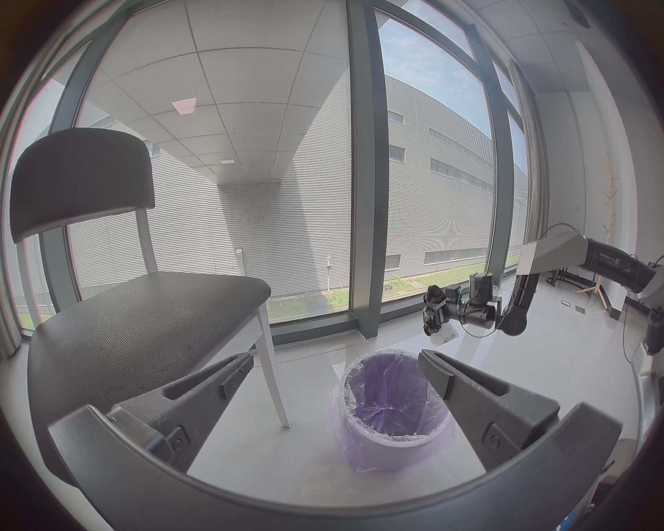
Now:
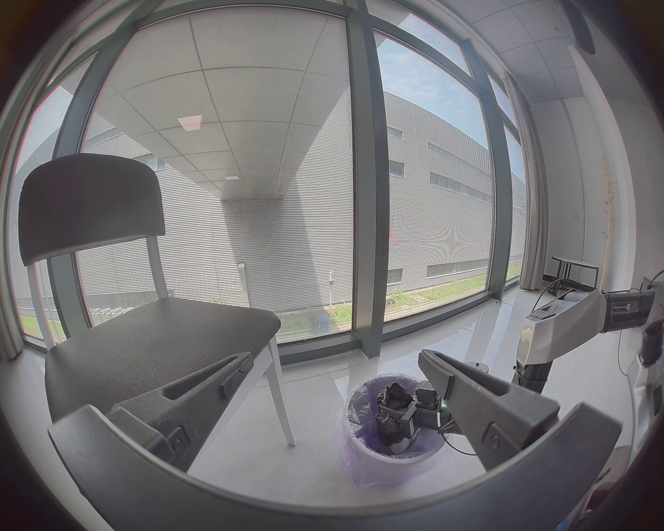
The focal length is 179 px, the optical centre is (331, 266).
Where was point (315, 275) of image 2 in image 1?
[313, 260]
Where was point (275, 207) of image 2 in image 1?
[272, 192]
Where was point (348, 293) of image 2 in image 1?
[346, 277]
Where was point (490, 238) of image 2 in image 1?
[490, 227]
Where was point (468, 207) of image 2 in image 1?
[468, 195]
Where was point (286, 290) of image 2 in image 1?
[284, 275]
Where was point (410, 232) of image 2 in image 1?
[409, 218]
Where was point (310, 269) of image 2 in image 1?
[309, 254]
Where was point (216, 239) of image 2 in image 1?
[213, 224]
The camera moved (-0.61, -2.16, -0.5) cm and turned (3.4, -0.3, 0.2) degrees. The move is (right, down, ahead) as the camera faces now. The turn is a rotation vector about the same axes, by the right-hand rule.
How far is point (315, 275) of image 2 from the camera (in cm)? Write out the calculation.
Match in image 1: (313, 260)
Lens distortion: small
With the camera's turn undone = (313, 260) rotated by (-3.4, 0.3, -0.2) degrees = (314, 271)
Parallax in y = 271 - 275 = -4 px, too small to triangulate
Depth by eye ~ 78.8 cm
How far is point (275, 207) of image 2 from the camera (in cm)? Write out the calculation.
Match in image 1: (272, 192)
Lens distortion: small
With the camera's turn undone = (272, 192) rotated by (-3.4, 0.3, -0.2) degrees = (274, 204)
Parallax in y = 204 - 207 = -3 px, too small to triangulate
Depth by eye ~ 67.5 cm
